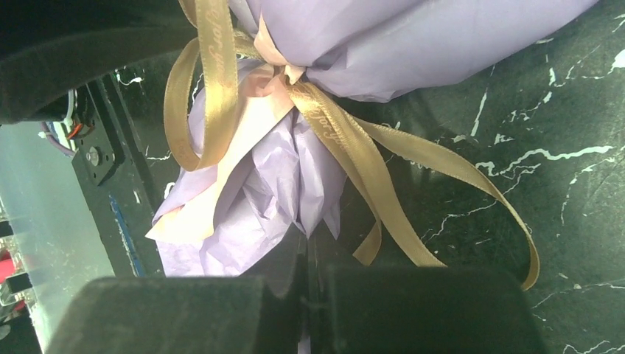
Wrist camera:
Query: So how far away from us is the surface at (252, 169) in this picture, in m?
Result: 0.129 m
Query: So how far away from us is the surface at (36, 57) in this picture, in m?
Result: 0.083 m
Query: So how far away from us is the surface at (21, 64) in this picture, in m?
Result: 0.081 m
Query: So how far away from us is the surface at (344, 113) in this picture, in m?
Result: 0.110 m
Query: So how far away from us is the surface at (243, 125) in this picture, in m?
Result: 0.114 m
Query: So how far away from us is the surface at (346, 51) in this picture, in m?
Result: 0.097 m
